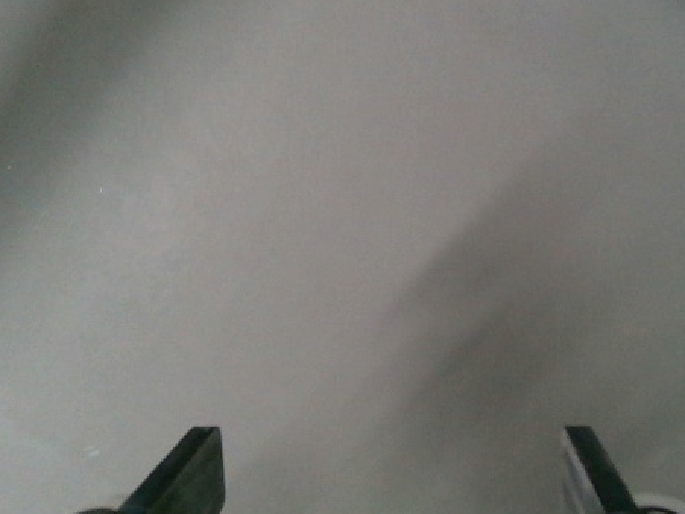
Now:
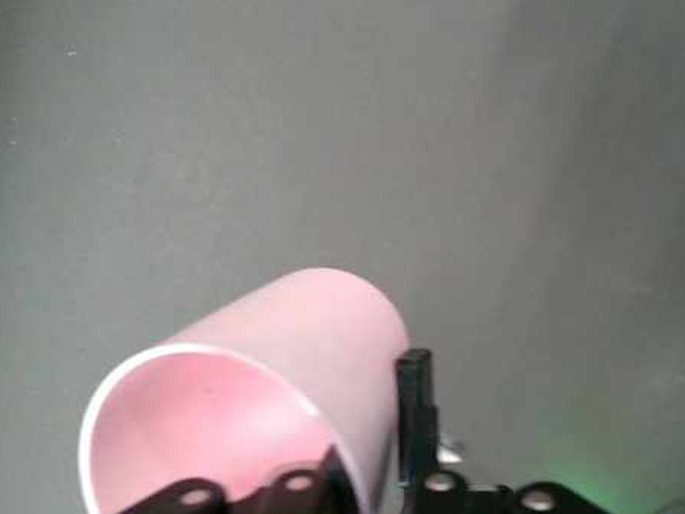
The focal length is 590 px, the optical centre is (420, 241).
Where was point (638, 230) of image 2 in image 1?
[464, 448]
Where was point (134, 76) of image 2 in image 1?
[140, 219]
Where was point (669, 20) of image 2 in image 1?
[528, 323]
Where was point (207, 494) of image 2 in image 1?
on the gripper
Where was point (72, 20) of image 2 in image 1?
[111, 169]
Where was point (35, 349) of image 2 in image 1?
out of view
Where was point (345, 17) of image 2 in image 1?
[302, 239]
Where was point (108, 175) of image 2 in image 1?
[95, 272]
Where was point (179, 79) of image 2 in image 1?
[171, 233]
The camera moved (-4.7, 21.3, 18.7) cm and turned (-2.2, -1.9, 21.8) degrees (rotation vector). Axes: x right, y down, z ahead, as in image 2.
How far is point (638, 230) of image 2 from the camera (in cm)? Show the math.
Same point in image 1: (464, 448)
Lens distortion: small
With the camera's turn undone = (464, 448) rotated by (2.2, 1.9, -21.8) degrees = (552, 390)
Disparity in y = 390 − 230 = 160 px
Pixels from centre = 390 − 241 = 149 px
Depth = (focal length × move down − pixels from centre × move ahead) / disparity = (590 × 21.3 − 149 × 18.7) / 160 = (12567 − 2786.3) / 160 = 9780.7 / 160 = 61.1 cm
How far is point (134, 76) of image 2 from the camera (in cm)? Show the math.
Same point in image 1: (140, 219)
Lens distortion: small
With the camera's turn undone = (140, 219) rotated by (2.2, 1.9, -21.8) degrees = (171, 298)
Disparity in y = 298 − 76 = 222 px
Pixels from centre = 298 − 241 = 57 px
Depth = (focal length × move down − pixels from centre × move ahead) / disparity = (590 × 21.3 − 57 × 18.7) / 222 = (12567 − 1065.9) / 222 = 11501.1 / 222 = 51.8 cm
